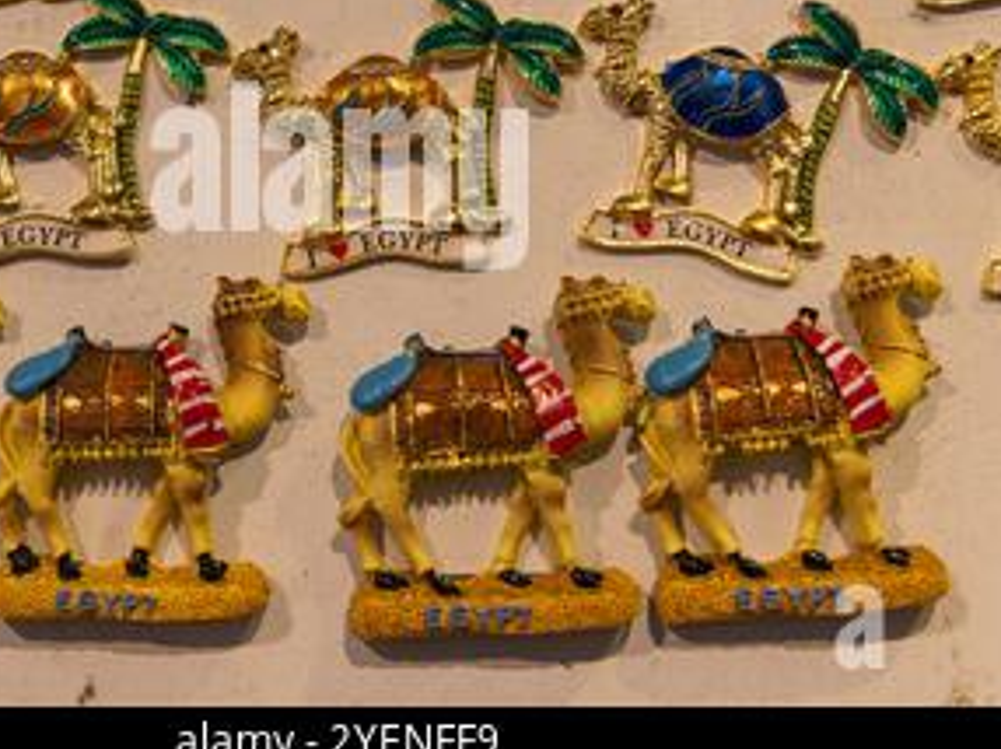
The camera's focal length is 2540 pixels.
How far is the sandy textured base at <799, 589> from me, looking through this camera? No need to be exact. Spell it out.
forty-nine centimetres

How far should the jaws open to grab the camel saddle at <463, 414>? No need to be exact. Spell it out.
three centimetres

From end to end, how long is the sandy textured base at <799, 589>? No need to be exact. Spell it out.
six centimetres

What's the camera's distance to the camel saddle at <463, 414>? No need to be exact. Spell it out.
fifty centimetres

